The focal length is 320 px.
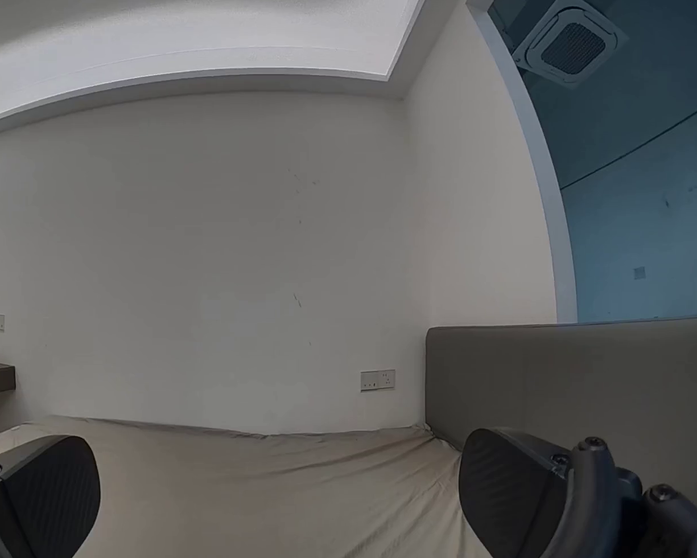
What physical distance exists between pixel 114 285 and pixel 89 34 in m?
1.655

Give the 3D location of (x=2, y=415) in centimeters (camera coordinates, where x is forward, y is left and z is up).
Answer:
(97.7, 191.6, -82.1)

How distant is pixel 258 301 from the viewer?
1.454 metres

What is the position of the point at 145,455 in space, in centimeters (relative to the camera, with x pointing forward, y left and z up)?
(94.3, 73.6, -68.8)

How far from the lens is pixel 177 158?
4.780 ft

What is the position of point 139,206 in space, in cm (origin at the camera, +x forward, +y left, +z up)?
(137.5, 104.1, 37.8)

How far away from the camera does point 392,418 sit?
1.524 m

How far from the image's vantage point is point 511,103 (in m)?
0.959

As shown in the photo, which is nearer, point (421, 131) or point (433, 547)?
point (433, 547)

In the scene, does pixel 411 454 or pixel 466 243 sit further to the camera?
pixel 466 243

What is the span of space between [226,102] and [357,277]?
1218 millimetres

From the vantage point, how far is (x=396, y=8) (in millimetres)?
1469

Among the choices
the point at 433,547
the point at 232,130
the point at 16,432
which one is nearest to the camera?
the point at 433,547

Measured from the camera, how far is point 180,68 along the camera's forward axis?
58.29 inches

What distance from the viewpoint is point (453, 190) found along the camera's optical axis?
55.71 inches

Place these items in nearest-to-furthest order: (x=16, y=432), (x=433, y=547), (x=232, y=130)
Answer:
(x=433, y=547) < (x=16, y=432) < (x=232, y=130)

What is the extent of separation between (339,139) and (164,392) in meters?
1.589

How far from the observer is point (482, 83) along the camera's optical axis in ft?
3.565

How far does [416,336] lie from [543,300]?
781 millimetres

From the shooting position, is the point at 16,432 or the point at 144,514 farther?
the point at 16,432

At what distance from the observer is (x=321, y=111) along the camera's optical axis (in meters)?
1.690

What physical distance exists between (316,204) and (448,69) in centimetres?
94.2

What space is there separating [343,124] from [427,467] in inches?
66.79
